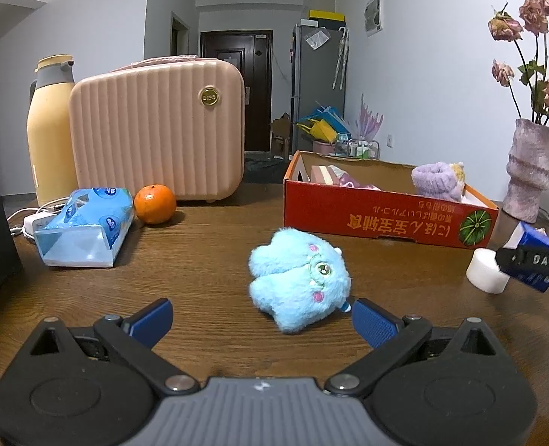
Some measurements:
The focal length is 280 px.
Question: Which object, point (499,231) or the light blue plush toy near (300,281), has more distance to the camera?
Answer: Point (499,231)

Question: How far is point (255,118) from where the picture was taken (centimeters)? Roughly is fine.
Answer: Approximately 456 cm

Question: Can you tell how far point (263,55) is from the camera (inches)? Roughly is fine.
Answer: Approximately 161 in

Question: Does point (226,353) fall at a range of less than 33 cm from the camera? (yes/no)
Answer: Yes

